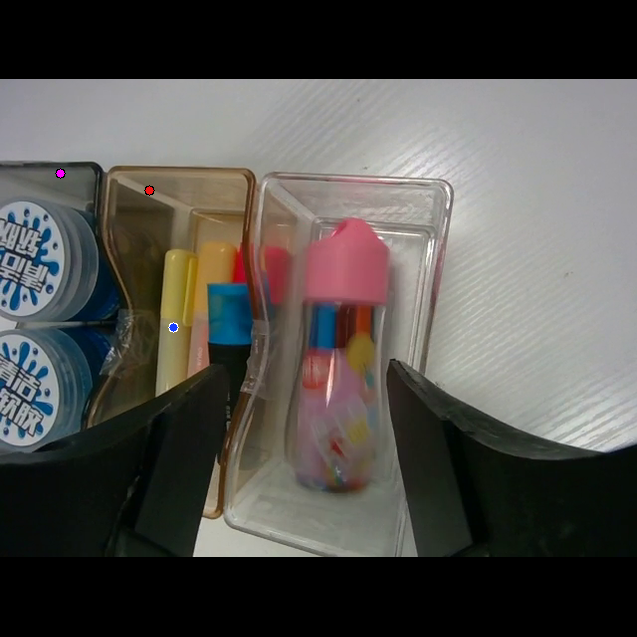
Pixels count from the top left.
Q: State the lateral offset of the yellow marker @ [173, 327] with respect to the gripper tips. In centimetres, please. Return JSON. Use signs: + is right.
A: {"right_cm": -7.9}
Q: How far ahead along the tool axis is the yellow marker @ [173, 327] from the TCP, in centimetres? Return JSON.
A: {"answer_cm": 6.2}
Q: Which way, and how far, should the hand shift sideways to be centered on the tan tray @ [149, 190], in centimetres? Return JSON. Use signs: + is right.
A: {"right_cm": -8.5}
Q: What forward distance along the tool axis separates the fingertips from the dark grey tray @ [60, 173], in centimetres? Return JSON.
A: {"answer_cm": 10.1}
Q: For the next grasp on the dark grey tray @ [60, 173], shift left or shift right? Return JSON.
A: {"answer": "left"}
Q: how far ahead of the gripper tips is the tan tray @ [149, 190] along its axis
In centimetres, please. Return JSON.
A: {"answer_cm": 10.7}
